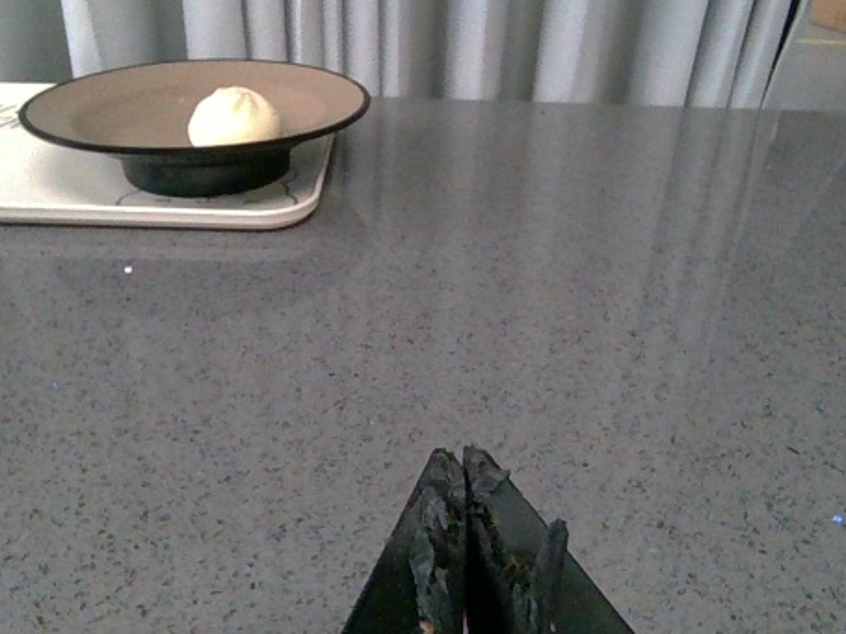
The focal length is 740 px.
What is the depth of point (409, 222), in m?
0.457
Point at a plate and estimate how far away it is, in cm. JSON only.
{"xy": [127, 112], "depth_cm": 53.9}
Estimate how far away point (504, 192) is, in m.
0.504
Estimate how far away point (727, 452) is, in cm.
27.8
